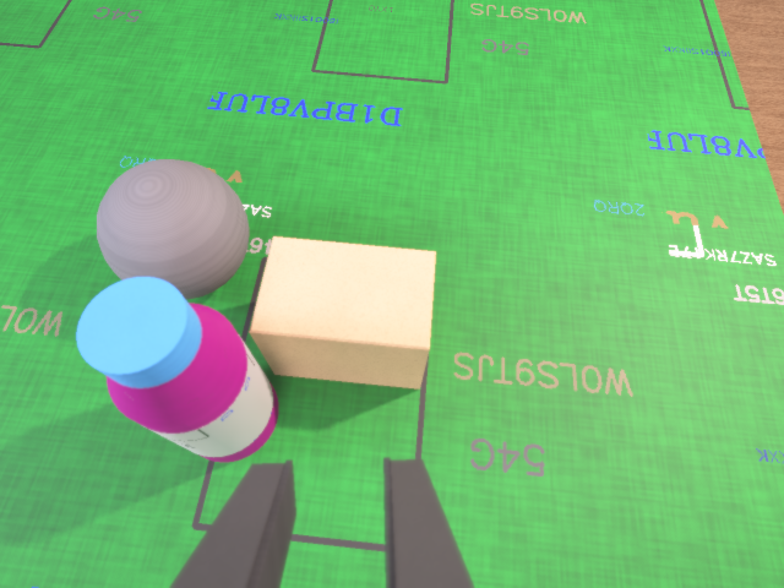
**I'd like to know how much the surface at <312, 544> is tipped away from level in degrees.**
About 0°

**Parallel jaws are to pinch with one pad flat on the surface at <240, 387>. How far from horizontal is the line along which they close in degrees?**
About 0°

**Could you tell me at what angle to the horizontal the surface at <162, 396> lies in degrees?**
About 66°

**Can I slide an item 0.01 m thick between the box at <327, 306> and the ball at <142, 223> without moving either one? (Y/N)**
Y

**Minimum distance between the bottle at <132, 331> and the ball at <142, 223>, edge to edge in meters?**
About 0.03 m

